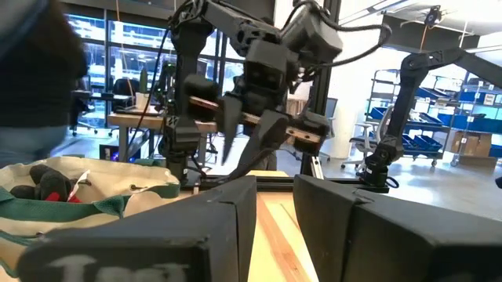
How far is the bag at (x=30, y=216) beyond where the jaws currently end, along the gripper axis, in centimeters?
11.5
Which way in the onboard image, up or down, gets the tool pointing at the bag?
down
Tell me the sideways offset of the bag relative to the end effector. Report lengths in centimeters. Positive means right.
-23.4
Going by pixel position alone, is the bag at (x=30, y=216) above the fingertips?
no
